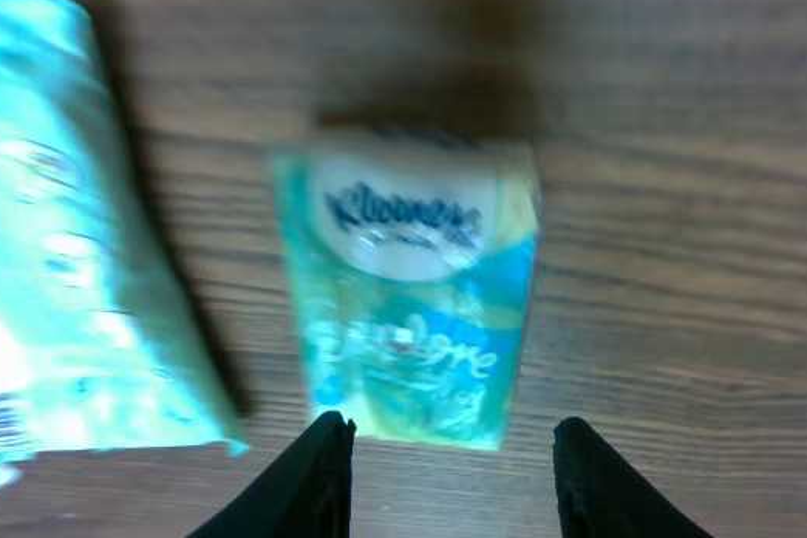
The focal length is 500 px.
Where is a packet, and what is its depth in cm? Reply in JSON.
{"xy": [407, 206], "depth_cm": 9.3}
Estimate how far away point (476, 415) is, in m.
0.12
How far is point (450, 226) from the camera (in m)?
0.10
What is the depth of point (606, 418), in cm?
16.0
